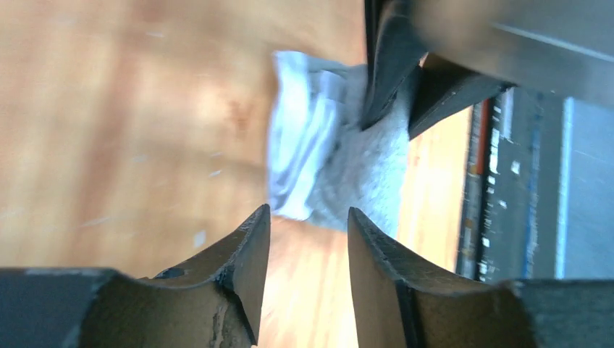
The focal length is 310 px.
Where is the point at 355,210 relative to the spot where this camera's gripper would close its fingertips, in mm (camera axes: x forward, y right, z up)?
(-12, 20, 3)

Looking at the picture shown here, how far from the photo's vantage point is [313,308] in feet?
0.68

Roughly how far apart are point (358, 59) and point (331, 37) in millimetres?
25

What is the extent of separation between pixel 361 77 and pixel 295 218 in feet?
0.32

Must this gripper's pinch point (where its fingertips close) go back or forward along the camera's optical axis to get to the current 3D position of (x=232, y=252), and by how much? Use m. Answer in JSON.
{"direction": "back", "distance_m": 0.059}

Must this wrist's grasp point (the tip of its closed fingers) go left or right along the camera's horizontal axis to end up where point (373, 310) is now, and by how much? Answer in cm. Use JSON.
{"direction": "right", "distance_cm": 1.9}

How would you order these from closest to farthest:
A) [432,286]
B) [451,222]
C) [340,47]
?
[432,286] < [340,47] < [451,222]

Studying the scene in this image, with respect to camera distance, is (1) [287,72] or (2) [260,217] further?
(1) [287,72]

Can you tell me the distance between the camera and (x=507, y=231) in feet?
0.99

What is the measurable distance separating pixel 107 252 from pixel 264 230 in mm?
93

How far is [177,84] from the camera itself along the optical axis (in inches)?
6.88

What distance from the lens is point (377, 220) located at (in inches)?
6.81

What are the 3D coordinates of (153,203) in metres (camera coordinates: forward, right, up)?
(0.167, -0.085, -0.014)

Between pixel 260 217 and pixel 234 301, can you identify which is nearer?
pixel 234 301

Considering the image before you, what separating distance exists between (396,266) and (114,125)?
15.5 cm

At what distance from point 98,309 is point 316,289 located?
18.8cm

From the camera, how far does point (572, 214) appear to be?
35.3 cm

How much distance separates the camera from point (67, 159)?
5.93 inches

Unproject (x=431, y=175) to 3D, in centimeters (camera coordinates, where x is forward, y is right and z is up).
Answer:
(26.0, 9.8, 0.2)

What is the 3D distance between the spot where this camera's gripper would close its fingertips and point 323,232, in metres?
0.07

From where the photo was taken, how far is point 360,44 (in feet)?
0.77

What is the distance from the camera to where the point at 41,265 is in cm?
14.4

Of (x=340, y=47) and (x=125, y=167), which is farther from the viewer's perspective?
(x=340, y=47)

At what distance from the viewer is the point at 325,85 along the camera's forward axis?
19.8 centimetres

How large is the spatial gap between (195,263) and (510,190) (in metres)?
0.32

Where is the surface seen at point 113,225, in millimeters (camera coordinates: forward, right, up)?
(158, -101, -25)

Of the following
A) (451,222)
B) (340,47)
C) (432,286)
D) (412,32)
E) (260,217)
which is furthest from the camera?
(451,222)
